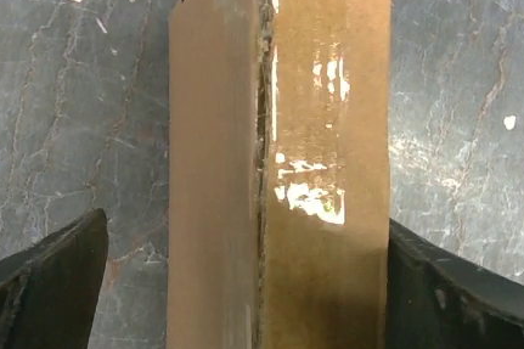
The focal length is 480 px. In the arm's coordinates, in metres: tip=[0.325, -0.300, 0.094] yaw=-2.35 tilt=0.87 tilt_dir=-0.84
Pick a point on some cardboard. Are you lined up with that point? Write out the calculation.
Cardboard: at (276, 281)
Spot straight below the gripper: (229, 222)
Gap right in the picture ≈ 0.006 m
Gap up in the picture ≈ -0.006 m
Picture right, in the arm's axes = (cos(yaw), sin(yaw)) = (cos(-2.35), sin(-2.35)) = (-0.703, -0.711)
Picture up, in the arm's axes = (-sin(yaw), cos(yaw)) = (0.711, -0.703)
Move = gap right * picture right + gap up * picture up = 0.006 * (-0.703, -0.711) + (-0.006) * (0.711, -0.703) = (-0.008, 0.000) m
Target = tip + move = (0.325, -0.300) + (-0.008, 0.000) = (0.317, -0.300) m
Distance to move = sqrt((-0.008)^2 + 0.000^2) = 0.008 m
Lined up (within 0.02 m)? 0.008 < 0.02, so yes
